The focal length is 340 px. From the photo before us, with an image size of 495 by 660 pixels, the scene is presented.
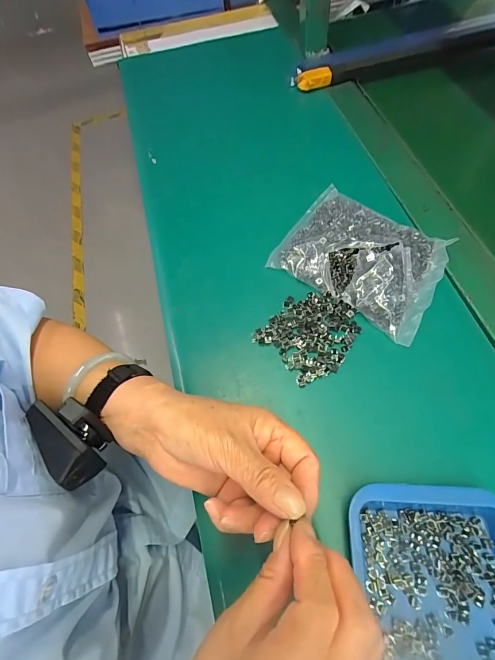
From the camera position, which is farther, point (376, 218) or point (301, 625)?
point (376, 218)

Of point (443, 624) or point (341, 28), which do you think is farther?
point (341, 28)

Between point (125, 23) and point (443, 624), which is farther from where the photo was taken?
point (125, 23)

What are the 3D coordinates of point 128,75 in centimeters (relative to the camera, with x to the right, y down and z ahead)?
(-22.5, -48.2, 64.9)

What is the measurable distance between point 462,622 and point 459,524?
0.059 metres

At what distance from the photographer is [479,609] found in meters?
0.236

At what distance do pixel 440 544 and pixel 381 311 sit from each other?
19.7cm

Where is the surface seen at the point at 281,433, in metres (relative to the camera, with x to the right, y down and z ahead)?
(0.022, 0.069, 0.228)

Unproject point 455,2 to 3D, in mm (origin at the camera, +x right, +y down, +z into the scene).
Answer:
(434, -684, 717)

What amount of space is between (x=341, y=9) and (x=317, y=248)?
65.7 cm

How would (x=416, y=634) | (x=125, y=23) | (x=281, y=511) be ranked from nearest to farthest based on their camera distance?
1. (x=281, y=511)
2. (x=416, y=634)
3. (x=125, y=23)

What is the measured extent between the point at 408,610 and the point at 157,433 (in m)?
0.213

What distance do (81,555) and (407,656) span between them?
0.733 feet

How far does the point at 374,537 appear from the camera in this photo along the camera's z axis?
258 mm

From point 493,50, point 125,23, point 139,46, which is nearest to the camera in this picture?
point 493,50

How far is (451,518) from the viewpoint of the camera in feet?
0.856

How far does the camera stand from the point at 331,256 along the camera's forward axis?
364 mm

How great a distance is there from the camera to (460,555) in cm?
25.0

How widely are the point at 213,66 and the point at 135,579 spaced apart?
2.907 ft

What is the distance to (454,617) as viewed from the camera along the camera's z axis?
23.5cm

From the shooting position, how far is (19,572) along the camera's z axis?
0.180m

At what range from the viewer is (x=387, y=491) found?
25.7 cm

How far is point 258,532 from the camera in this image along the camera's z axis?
197 millimetres
